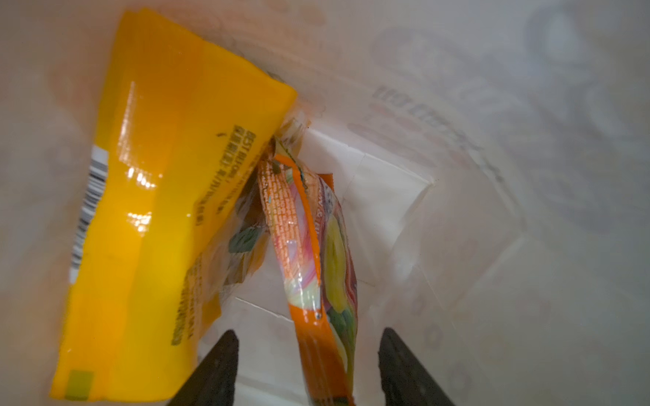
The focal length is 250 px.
### what is distance of the yellow packet at pixel 160,230 to the camera
8.7 cm

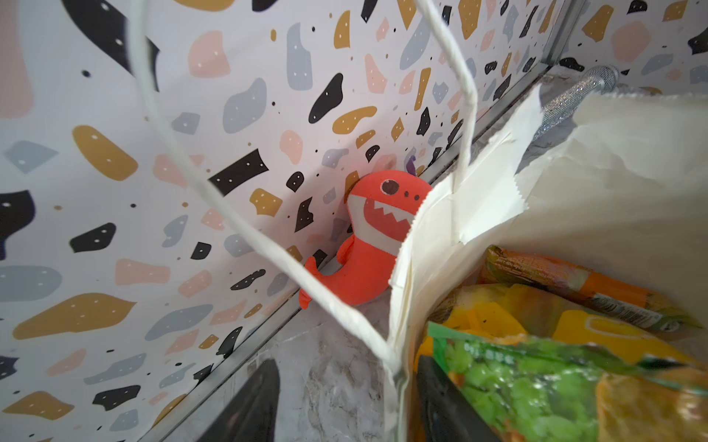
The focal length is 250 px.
### what is distance of point 116,284 to the camera
20.0 cm

